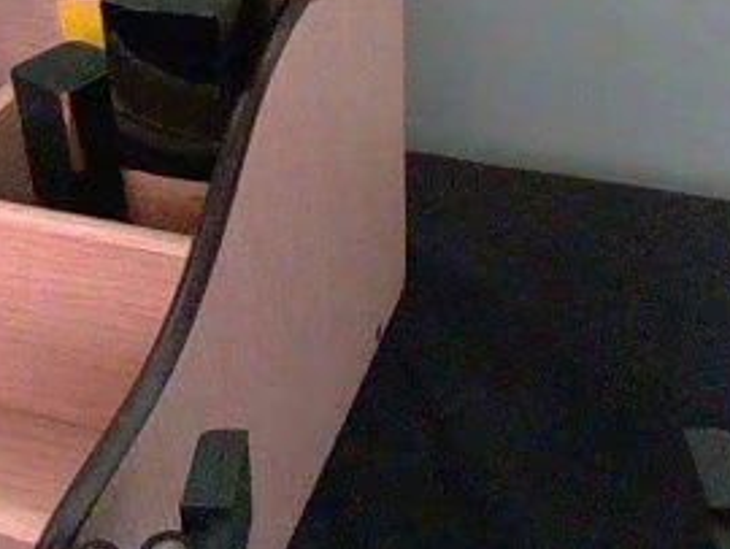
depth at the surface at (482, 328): 33.9 cm
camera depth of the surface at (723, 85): 37.7 cm
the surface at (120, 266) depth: 21.7 cm
